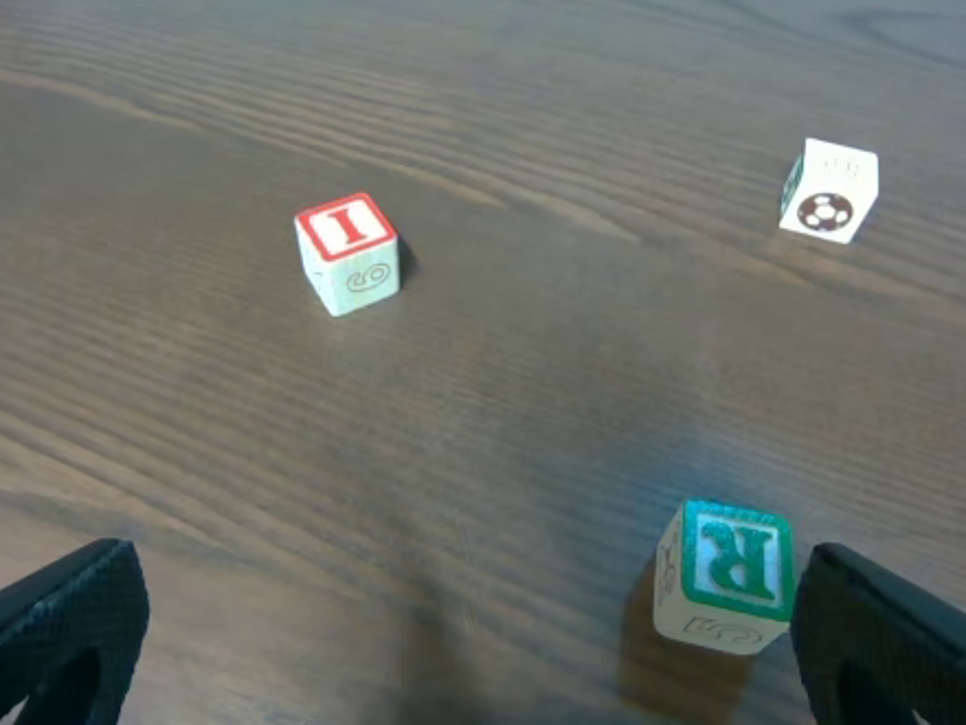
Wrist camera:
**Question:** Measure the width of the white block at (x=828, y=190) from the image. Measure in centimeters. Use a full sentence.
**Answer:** For the white block at (x=828, y=190), the width is 3.4 centimeters.

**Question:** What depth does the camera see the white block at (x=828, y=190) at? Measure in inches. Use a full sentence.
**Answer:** The white block at (x=828, y=190) has a depth from the camera of 11.6 inches.

